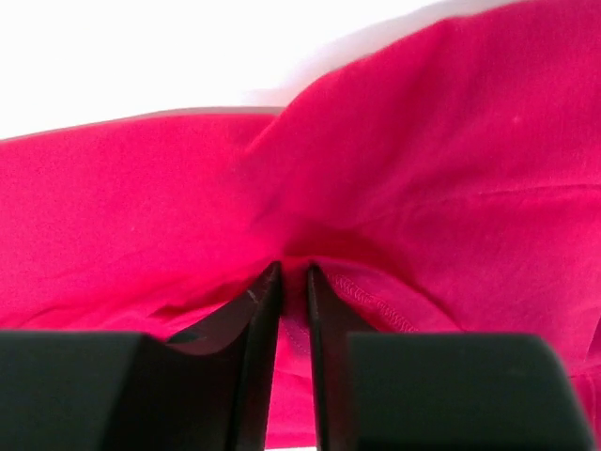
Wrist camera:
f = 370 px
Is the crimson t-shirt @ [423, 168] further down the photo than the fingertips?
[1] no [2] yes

1

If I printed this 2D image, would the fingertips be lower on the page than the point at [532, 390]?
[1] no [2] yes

1

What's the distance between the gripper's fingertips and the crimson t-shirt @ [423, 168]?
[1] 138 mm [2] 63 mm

2

